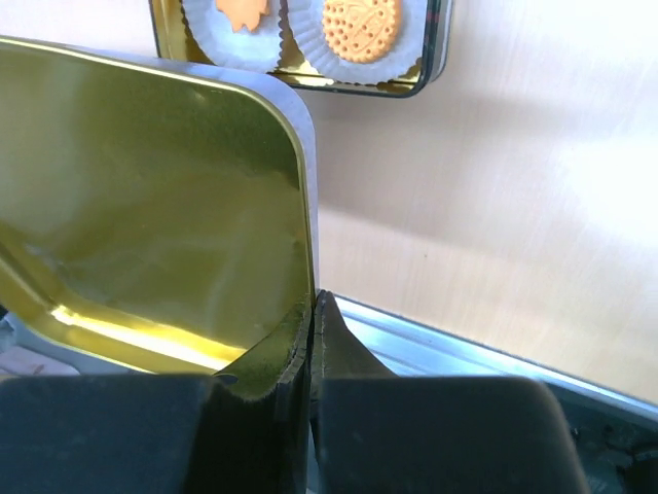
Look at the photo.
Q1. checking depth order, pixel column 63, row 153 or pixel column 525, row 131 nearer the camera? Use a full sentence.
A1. From the camera's viewpoint, the closer of pixel column 63, row 153 and pixel column 525, row 131 is pixel column 63, row 153.

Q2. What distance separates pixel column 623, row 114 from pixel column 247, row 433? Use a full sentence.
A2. The estimated distance from pixel column 247, row 433 to pixel column 623, row 114 is 25.4 cm.

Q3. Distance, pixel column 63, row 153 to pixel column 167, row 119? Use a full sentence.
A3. As the crow flies, pixel column 63, row 153 to pixel column 167, row 119 is 5.3 cm.

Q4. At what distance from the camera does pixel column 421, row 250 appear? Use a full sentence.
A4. Measured from the camera, pixel column 421, row 250 is 30.5 cm away.

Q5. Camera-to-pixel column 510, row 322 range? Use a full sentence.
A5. The distance from the camera to pixel column 510, row 322 is 30.2 cm.

